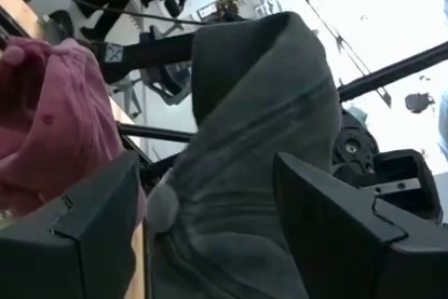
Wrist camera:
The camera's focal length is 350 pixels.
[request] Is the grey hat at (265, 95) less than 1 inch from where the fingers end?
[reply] no
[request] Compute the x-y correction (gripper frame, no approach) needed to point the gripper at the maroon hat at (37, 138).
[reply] left 4.4 inches, down 2.1 inches
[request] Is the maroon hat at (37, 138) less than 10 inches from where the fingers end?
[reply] yes
